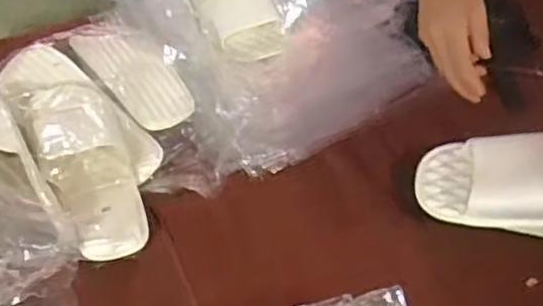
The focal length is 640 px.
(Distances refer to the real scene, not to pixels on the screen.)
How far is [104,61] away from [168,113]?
4.90 inches

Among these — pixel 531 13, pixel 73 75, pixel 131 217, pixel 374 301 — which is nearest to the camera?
pixel 374 301

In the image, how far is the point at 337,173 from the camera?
0.768 meters

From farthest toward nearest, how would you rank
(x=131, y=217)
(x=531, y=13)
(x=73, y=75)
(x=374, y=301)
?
(x=531, y=13) → (x=73, y=75) → (x=131, y=217) → (x=374, y=301)

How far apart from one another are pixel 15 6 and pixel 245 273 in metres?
1.056

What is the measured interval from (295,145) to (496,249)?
254 millimetres

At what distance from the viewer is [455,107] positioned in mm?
844

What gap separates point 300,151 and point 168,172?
163 mm

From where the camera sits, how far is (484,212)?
692 mm

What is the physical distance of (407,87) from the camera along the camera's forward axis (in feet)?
2.832

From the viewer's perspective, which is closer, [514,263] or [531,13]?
[514,263]

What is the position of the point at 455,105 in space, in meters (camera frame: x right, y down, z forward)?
(0.238, -0.061, 0.844)

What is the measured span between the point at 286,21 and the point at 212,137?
0.272m

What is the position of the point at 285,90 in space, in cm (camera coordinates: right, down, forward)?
(1.7, -7.6, 78.2)

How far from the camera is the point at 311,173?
2.525ft

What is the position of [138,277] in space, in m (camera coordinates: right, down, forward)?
(-0.148, 0.139, 0.700)

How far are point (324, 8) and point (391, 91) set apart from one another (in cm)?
17.2

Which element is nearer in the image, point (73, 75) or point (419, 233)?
point (419, 233)

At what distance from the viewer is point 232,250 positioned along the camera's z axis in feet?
2.455

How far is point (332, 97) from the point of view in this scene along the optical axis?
818 mm

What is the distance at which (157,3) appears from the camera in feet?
2.988

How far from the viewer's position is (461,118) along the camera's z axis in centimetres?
83.9
